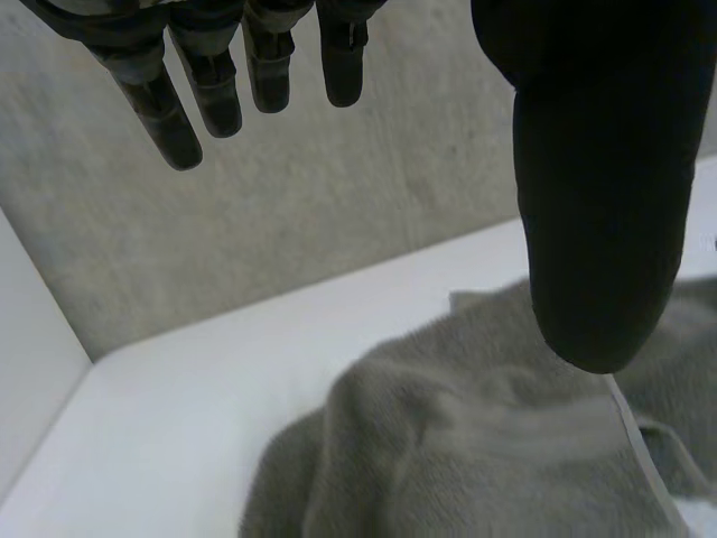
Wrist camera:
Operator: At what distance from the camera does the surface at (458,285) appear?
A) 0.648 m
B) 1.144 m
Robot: A
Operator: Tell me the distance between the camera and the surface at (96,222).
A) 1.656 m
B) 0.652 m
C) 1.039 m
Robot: B
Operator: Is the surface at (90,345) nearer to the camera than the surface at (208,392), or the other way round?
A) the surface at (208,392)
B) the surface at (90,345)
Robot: A
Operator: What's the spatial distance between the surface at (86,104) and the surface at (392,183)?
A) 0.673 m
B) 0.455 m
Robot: B
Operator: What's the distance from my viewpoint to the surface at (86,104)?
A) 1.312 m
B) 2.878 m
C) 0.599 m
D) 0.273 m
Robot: C
